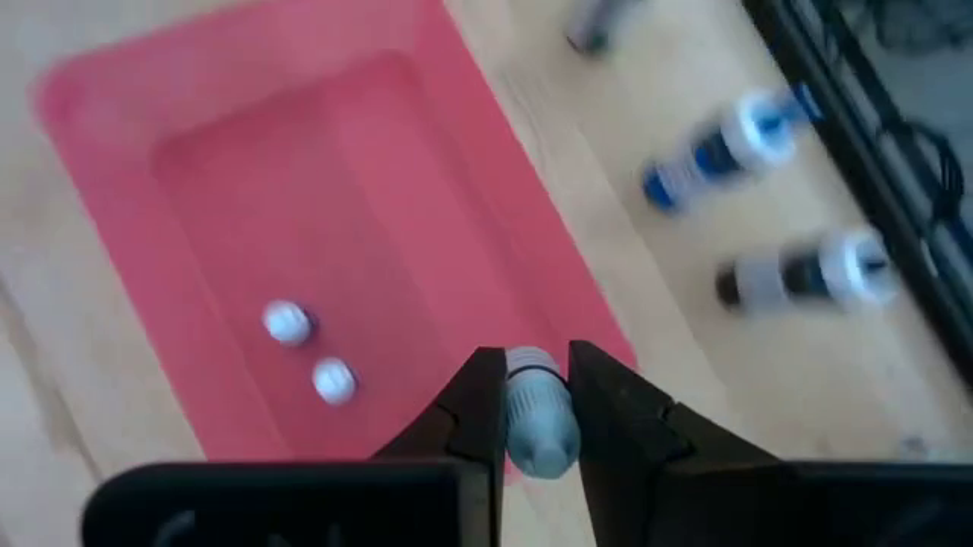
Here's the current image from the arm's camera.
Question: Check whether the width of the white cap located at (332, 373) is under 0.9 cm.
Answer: no

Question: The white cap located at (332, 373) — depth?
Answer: Around 0.26 m.

